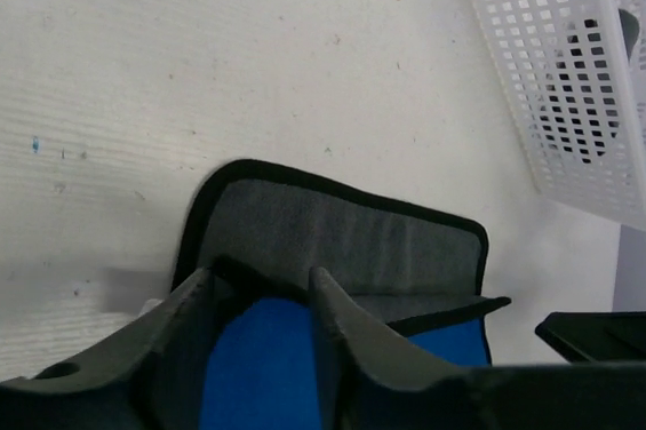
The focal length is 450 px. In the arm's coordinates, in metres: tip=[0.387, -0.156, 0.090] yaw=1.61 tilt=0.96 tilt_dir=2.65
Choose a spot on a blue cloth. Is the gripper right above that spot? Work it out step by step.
Blue cloth: pixel (261, 404)
Going straight down, the gripper lands at: (168, 244)
Error right in the picture ≈ 0.047 m
Error up in the picture ≈ -0.088 m
Picture right, in the arm's axes = (cos(yaw), sin(yaw)) = (cos(1.61), sin(1.61)) = (-0.039, 0.999)
Picture up, in the arm's axes = (-sin(yaw), cos(yaw)) = (-0.999, -0.039)
Move = error right × picture right + error up × picture up = 0.047 × (-0.039, 0.999) + (-0.088) × (-0.999, -0.039) = (0.086, 0.050) m
New position = tip + move = (0.387, -0.156) + (0.086, 0.050) = (0.473, -0.106) m
Length of the move = √(0.086² + 0.050²) = 0.099 m
Lined up (within 0.02 m)? 0.099 ≥ 0.02, so no
